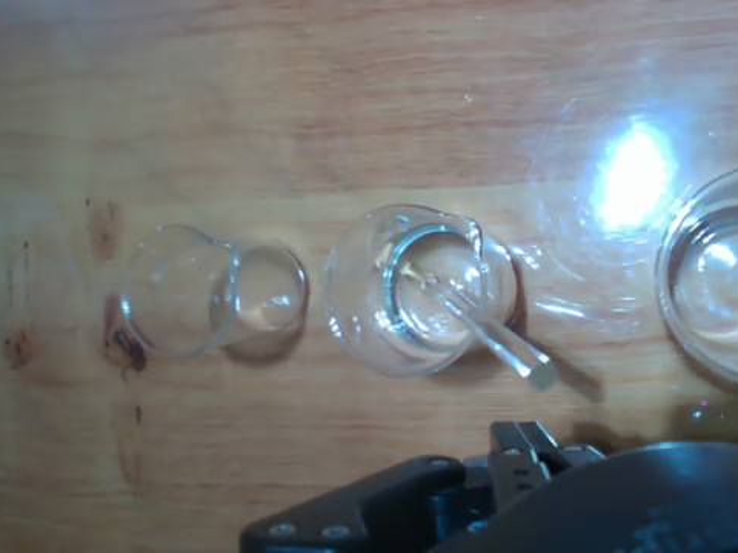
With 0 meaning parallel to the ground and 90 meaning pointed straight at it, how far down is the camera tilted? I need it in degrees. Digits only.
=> 68
